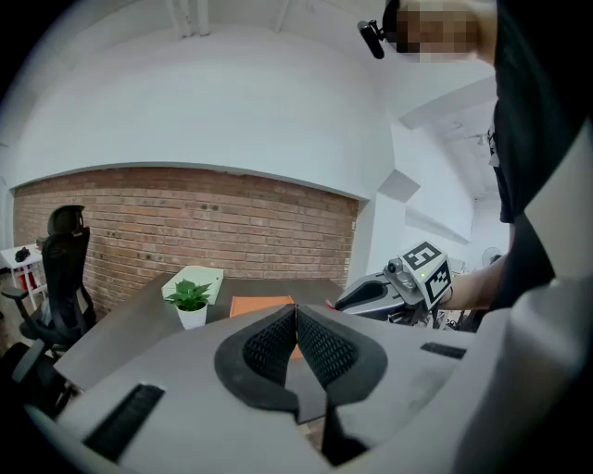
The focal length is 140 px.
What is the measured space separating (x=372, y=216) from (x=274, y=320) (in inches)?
44.04

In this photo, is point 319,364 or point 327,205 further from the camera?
point 327,205

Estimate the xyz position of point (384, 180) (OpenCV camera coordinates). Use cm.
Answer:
(63.8, -41.3, 89.0)

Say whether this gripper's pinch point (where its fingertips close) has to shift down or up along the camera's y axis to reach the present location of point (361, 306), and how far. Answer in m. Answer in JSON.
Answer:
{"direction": "down", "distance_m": 0.055}

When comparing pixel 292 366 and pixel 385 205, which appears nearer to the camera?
pixel 292 366

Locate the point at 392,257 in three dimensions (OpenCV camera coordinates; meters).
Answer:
(0.836, 0.182, 1.083)

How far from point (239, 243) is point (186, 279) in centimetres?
37.9

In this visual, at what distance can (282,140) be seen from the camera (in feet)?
2.467

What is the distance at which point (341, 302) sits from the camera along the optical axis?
0.225m

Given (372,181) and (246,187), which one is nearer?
(246,187)

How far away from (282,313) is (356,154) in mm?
1178

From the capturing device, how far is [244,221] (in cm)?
87.1

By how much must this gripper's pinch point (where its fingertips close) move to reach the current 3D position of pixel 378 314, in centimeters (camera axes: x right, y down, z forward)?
(11.7, 6.6, 7.2)

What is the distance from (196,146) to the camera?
60.5 cm

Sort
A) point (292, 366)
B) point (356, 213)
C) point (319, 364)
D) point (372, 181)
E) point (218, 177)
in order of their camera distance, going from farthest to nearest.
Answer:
point (356, 213) → point (372, 181) → point (218, 177) → point (292, 366) → point (319, 364)

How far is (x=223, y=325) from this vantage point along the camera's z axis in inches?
2.59

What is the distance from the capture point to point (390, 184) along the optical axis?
918 mm

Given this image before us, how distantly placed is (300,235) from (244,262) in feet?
1.431

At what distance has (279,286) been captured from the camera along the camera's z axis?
86.8 centimetres

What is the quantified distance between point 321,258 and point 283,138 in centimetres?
89.5

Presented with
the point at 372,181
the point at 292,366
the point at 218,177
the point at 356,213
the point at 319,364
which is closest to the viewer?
the point at 319,364

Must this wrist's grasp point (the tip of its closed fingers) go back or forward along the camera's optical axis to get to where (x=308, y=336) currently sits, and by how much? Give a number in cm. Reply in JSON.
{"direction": "back", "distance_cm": 2.9}

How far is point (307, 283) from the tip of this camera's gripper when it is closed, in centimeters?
91.3

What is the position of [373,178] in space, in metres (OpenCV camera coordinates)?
(0.608, -0.468, 0.979)

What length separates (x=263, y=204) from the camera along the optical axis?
90.1cm

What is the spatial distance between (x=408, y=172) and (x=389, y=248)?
24.94 inches

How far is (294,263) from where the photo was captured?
3.330 ft
